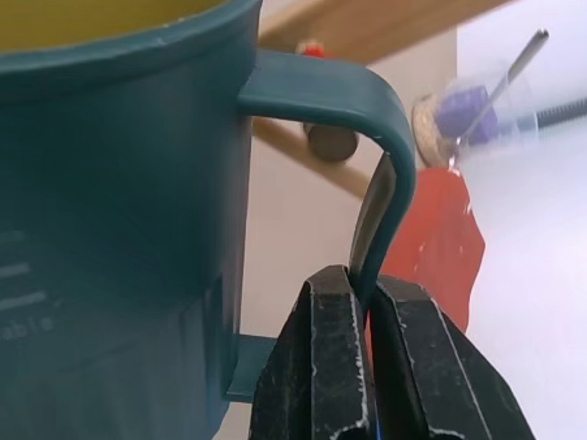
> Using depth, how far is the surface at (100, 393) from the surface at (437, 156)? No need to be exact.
~0.49 meters.
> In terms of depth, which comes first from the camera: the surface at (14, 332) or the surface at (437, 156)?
The surface at (14, 332).
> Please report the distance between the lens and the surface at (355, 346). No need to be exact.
~0.07 meters.
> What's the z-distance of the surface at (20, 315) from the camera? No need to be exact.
~0.07 meters.
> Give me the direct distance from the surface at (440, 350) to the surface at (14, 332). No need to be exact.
~0.06 meters.
